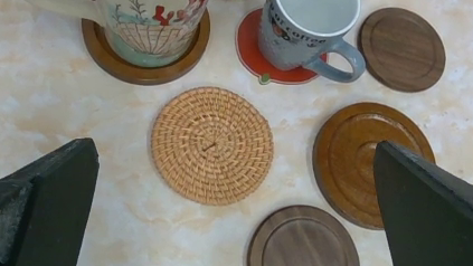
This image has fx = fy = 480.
The physical width of the wicker coaster near [211, 136] comes out to 0.099 metres.
The z-distance from the camera to the wicker coaster near [211, 136] is 0.395 metres.
The image puts the dark coaster near [399, 41] at a depth of 0.467 metres.
